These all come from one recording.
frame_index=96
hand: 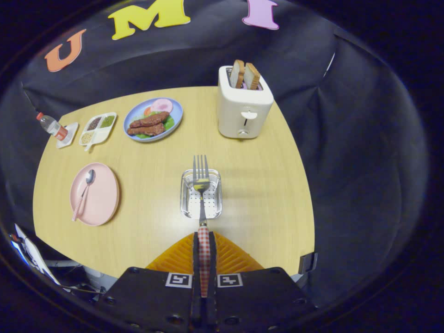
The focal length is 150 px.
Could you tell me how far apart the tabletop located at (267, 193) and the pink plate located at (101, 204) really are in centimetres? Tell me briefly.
Roughly 47.2 centimetres.

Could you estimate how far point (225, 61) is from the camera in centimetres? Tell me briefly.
Depth: 50.2 centimetres.

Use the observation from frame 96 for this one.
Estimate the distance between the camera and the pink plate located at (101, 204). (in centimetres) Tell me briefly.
The depth is 31.1 centimetres.

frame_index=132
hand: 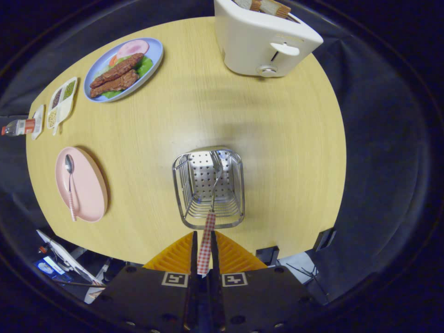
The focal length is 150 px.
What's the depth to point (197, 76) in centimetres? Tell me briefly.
Estimated at 23.2 centimetres.

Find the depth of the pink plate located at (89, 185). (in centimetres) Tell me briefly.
It's about 24.7 centimetres away.

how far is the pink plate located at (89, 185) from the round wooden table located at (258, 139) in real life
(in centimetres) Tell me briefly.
Estimated: 39.4 centimetres.

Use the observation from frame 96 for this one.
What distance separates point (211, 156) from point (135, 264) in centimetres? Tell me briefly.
Looks like 41.7 centimetres.

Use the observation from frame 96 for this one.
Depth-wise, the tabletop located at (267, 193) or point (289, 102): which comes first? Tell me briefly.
That would be the tabletop located at (267, 193).

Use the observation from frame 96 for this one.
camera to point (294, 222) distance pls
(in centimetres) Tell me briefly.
About 34.7 centimetres.

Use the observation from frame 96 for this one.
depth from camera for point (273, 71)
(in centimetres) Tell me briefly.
Its depth is about 53.9 centimetres.

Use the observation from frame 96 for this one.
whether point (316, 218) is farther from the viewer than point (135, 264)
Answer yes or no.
yes

